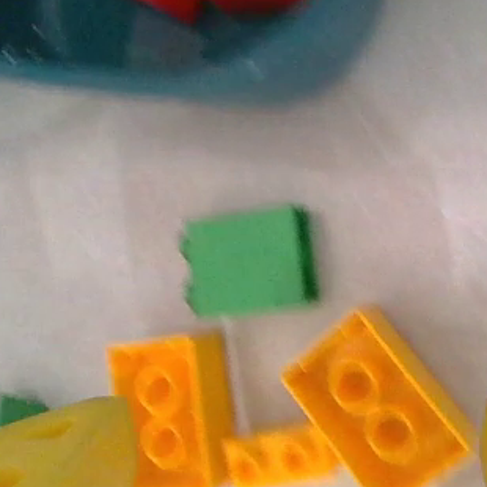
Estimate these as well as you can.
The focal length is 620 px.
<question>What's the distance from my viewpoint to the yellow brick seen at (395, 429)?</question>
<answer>16.9 centimeters</answer>
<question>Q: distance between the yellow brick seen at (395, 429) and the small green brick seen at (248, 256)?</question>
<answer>6.6 centimeters</answer>
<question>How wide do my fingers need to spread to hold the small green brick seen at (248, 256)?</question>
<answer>4.0 centimeters</answer>
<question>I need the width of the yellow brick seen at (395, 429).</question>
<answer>4.7 centimeters</answer>
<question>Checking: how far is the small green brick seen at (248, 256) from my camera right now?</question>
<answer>19.4 centimeters</answer>
